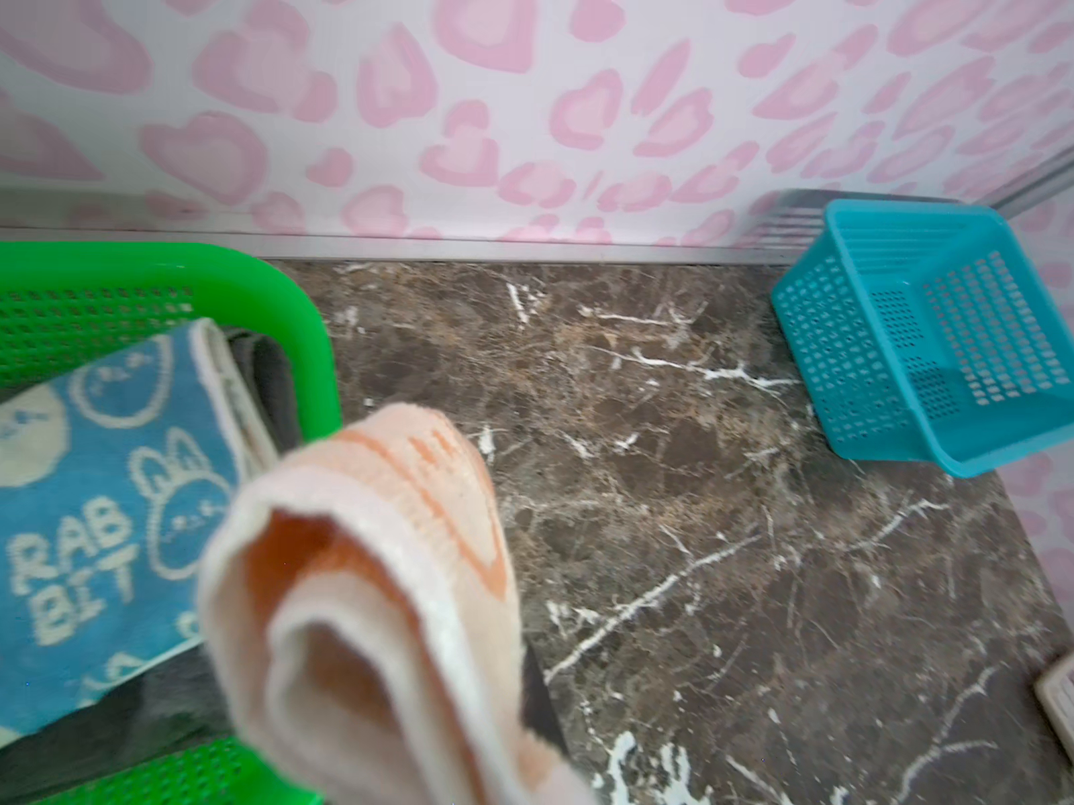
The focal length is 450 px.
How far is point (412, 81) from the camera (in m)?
0.288
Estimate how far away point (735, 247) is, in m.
0.555
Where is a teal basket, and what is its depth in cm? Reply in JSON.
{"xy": [946, 373], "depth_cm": 59.5}
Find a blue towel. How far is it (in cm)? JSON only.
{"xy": [41, 518], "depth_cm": 21.5}
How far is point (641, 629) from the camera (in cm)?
36.0
